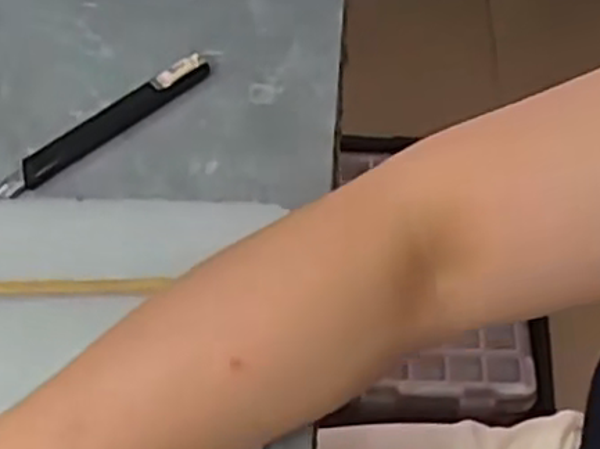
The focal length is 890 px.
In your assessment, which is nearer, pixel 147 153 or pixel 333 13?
pixel 147 153

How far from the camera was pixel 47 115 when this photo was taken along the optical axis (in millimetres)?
497

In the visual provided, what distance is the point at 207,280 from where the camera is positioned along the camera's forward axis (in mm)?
325

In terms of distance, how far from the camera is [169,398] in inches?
11.73

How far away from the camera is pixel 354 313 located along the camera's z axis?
307mm

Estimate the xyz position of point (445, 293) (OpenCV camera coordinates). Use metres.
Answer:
(0.050, 0.024, 0.308)

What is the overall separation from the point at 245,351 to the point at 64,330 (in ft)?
0.473

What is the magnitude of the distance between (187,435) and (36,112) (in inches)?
10.27

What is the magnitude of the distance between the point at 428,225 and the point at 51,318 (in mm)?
199

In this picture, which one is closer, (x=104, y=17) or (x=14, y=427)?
(x=14, y=427)

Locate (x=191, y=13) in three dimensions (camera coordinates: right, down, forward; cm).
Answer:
(-6.8, -13.2, 55.5)

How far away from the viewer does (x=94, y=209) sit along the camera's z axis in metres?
0.454

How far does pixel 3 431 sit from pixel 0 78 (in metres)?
0.271

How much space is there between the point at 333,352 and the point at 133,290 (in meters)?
0.144

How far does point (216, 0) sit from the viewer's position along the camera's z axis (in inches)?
22.11

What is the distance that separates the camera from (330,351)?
30.9 centimetres

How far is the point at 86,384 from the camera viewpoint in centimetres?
30.2

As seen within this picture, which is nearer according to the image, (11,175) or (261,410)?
(261,410)

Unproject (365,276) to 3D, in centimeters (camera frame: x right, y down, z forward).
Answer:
(2.2, 1.8, 30.5)

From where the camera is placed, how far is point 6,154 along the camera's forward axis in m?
0.479

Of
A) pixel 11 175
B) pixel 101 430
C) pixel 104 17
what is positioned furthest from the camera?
pixel 104 17

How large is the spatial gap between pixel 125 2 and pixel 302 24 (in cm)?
11.4

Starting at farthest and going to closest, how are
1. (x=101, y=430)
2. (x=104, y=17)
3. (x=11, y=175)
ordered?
(x=104, y=17), (x=11, y=175), (x=101, y=430)
